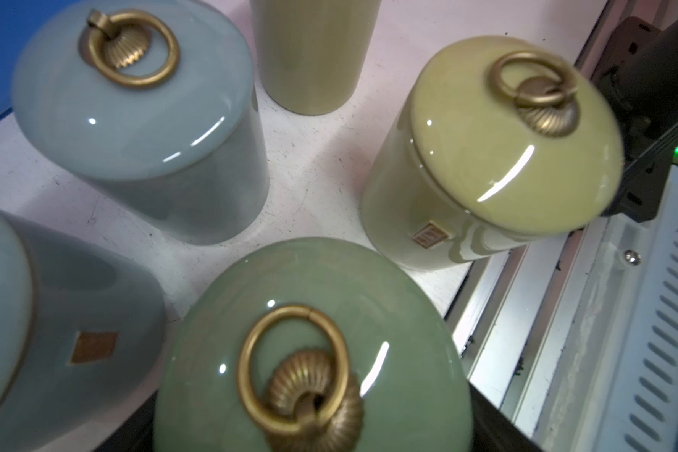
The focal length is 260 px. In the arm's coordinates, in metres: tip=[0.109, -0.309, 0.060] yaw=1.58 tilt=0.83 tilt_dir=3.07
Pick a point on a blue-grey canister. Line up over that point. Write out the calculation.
Blue-grey canister: pixel (55, 318)
Spot straight below the gripper: (305, 355)
Error right in the picture ~ -0.076 m
Error up in the picture ~ 0.016 m
Picture right, in the arm's axes = (cos(yaw), sin(yaw)) = (cos(1.58), sin(1.58)) = (-0.009, 1.000)
Picture up, in the arm's axes = (-sin(yaw), cos(yaw)) = (-1.000, -0.009)
Move = error right * picture right + error up * picture up = -0.076 * (-0.009, 1.000) + 0.016 * (-1.000, -0.009) = (-0.015, -0.076) m
Target = tip + move = (0.109, -0.309) + (-0.015, -0.076) = (0.094, -0.385) m
Length of the move = sqrt((-0.015)**2 + (-0.076)**2) = 0.077 m
Lined up before the move (within 0.02 m)? 0.077 >= 0.02, so no
